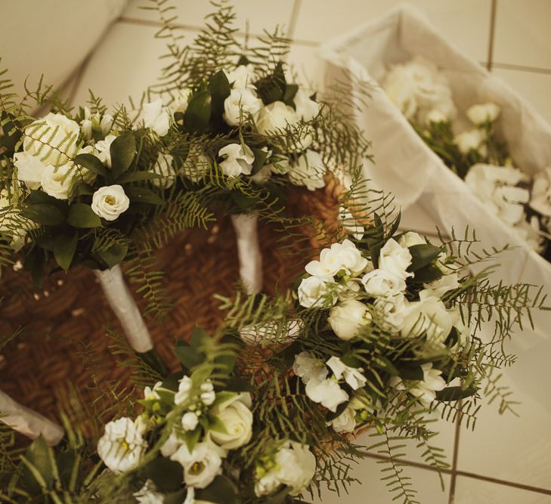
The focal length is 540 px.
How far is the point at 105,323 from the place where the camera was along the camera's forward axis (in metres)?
0.86

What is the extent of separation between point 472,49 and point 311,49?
1.19 ft

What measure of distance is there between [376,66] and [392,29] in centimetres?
8

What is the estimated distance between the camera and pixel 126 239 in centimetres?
64

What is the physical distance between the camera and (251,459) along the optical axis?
479 mm

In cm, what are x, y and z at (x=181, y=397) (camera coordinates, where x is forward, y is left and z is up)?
(48, 8, -13)

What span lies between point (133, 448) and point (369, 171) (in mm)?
697

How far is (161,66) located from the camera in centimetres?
119

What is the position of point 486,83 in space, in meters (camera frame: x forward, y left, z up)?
(0.99, -0.39, 0.31)

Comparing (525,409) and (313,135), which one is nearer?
(313,135)

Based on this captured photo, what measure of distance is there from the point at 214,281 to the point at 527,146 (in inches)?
23.6

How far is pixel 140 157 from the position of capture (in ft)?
2.15

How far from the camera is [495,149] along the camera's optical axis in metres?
1.00

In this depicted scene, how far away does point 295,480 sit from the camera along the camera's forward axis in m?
0.49

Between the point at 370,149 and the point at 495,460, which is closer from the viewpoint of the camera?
the point at 495,460

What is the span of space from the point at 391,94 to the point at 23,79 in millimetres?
681

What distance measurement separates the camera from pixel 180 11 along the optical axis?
4.18 feet

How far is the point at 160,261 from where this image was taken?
916mm

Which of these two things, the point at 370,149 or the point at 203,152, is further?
the point at 370,149

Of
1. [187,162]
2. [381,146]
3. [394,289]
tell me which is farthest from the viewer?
[381,146]

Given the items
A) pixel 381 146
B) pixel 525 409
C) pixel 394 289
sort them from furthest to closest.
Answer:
1. pixel 381 146
2. pixel 525 409
3. pixel 394 289

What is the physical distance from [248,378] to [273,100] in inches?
14.2

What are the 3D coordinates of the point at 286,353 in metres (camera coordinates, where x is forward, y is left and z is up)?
(0.58, -0.01, -0.11)
